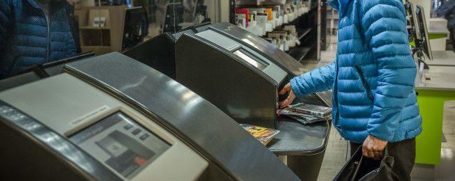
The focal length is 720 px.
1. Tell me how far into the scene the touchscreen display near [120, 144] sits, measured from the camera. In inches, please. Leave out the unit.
89.7
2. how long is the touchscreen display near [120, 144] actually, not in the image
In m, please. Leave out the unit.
0.285
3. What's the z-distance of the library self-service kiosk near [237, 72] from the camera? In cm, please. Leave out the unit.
330.8
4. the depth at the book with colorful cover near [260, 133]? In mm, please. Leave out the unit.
3199
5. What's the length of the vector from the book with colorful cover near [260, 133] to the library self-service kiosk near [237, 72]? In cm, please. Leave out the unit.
31.2
